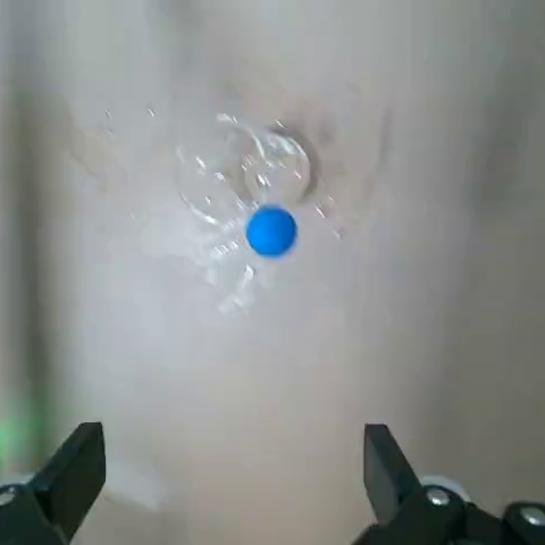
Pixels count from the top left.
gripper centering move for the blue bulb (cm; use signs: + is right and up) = (+1.5, +6.6)
